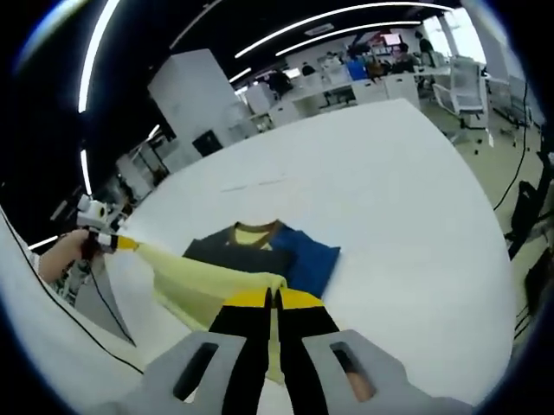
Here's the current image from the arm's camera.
> Tell me how far into the scene point (x=378, y=176) sits, measured from the camera.
About 33.0 cm.
> Tell me how far into the scene point (x=189, y=130) sits, measured from the camera.
About 294.5 cm.
> Tell me how far into the scene point (x=150, y=216) sits, measured from the camera.
About 98.5 cm.
> Tell me how far into the scene point (x=225, y=119) sits, measured from the camera.
About 292.7 cm.
> Tell me how far into the scene point (x=205, y=219) sits, measured from the camera.
About 54.2 cm.
